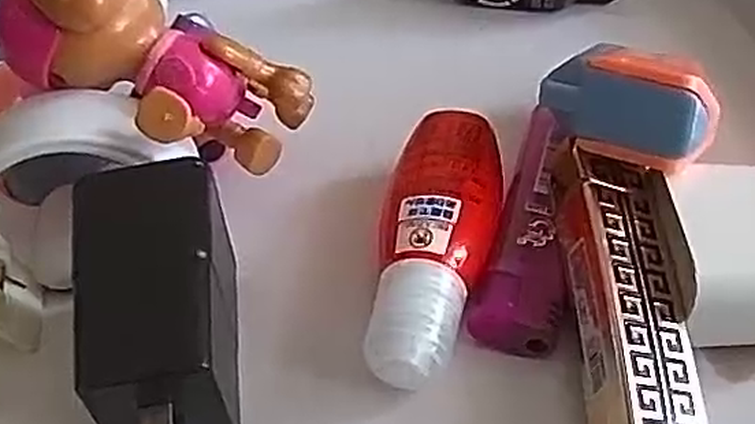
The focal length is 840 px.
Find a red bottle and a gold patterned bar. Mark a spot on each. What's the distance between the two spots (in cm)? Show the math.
Red bottle: at (436, 240), depth ≈ 18.1 cm
Gold patterned bar: at (640, 307), depth ≈ 16.5 cm
Gap across the image ≈ 4.3 cm
Depth gap = 18.1 − 16.5 = 1.6 cm
Distance = √(gap across the image² + depth gap²) = √(4.3² + 1.6²) = 4.6 cm
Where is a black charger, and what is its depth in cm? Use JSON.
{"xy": [156, 307], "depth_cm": 15.5}
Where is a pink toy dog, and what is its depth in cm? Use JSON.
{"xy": [122, 40], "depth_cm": 17.7}
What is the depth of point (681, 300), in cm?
16.9
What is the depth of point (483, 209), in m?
0.189
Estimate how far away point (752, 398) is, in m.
0.170
